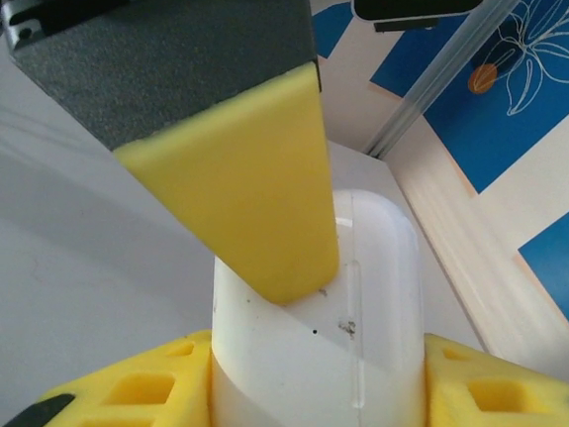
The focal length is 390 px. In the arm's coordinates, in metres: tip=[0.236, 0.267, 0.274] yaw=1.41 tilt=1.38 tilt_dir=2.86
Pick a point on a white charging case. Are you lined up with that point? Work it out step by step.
White charging case: pixel (320, 373)
Going straight down, the gripper lands at: (320, 354)
Offset right in the image ≈ -0.012 m
Offset up in the image ≈ -0.016 m
Image right, in the arm's axes = (cos(yaw), sin(yaw)) = (cos(1.41), sin(1.41)) = (0.160, 0.987)
Image up, in the arm's axes = (-sin(yaw), cos(yaw)) = (-0.987, 0.160)
Move = offset right * image right + offset up * image up = -0.012 * (0.160, 0.987) + (-0.016) * (-0.987, 0.160) = (0.014, -0.014) m
Goal = tip + move = (0.236, 0.267) + (0.014, -0.014) = (0.250, 0.253) m
Length of the move = sqrt(0.014^2 + (-0.014)^2) = 0.01980 m
Lined up (within 0.02 m)? 0.01980 < 0.02, so yes
